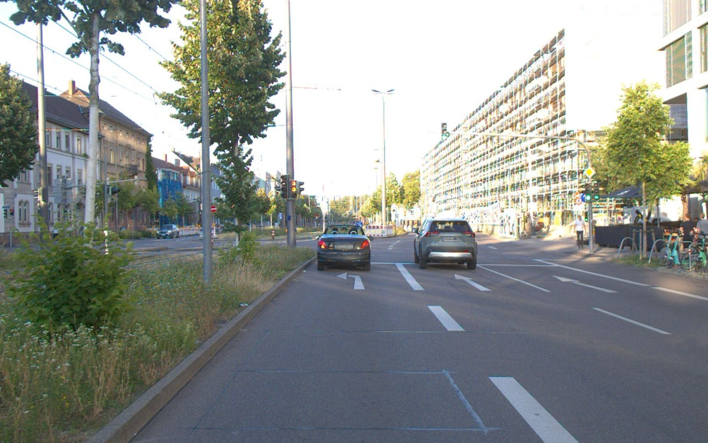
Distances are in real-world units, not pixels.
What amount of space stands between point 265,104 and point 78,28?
380 inches

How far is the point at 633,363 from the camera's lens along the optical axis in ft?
25.3

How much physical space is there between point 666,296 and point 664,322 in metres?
4.54

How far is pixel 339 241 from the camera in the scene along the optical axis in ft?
69.8

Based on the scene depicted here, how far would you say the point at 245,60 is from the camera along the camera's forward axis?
1659 cm

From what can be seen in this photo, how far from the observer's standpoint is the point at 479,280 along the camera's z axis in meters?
18.6

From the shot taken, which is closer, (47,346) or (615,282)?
(47,346)

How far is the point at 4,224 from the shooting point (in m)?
63.3

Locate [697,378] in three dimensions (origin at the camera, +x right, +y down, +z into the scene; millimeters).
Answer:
(3489, 1510, 7005)

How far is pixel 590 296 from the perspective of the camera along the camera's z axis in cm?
1488

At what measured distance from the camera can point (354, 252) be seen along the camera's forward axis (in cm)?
2121

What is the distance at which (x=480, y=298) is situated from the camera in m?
14.2

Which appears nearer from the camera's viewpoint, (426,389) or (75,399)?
(75,399)

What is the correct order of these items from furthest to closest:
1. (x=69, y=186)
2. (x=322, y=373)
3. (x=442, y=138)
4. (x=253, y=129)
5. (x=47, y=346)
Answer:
(x=69, y=186)
(x=442, y=138)
(x=253, y=129)
(x=322, y=373)
(x=47, y=346)

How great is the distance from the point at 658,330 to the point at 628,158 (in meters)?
17.6

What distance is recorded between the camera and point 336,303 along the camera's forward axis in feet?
43.0

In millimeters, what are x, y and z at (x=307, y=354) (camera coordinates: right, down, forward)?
(-538, 1473, 8103)

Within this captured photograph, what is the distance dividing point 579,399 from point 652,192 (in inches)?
923

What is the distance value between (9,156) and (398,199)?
4284cm

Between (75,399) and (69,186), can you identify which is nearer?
(75,399)

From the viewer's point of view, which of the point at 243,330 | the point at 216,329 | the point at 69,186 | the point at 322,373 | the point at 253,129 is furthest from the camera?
the point at 69,186

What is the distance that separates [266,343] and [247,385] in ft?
7.18

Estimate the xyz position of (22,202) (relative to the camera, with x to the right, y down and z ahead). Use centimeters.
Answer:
(-3111, -173, 6562)
